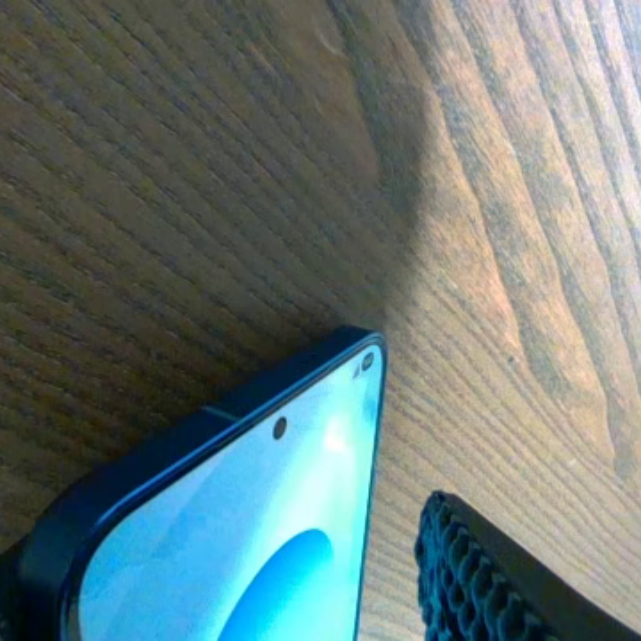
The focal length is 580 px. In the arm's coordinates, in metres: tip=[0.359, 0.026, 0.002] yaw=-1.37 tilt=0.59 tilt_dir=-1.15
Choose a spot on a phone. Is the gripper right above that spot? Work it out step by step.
Phone: at (202, 542)
Where the gripper would land: (261, 525)
Error right in the image ≈ -0.015 m
Error up in the image ≈ 0.009 m, after correcting for the viewing angle (in raw pixels, the point is below the landing spot)
Image right, in the arm's axes = (cos(yaw), sin(yaw)) = (cos(-1.37), sin(-1.37)) = (0.199, -0.980)
Image up, in the arm's axes = (-sin(yaw), cos(yaw)) = (0.980, 0.199)
Move = error right · image right + error up · image up = -0.015 · (0.199, -0.980) + 0.009 · (0.980, 0.199) = (0.006, 0.016) m
Goal = tip + move = (0.359, 0.026) + (0.006, 0.016) = (0.365, 0.042) m
Length of the move = √(0.006² + 0.016²) = 0.017 m
Lined up (within 0.02 m)? 0.017 < 0.02, so yes
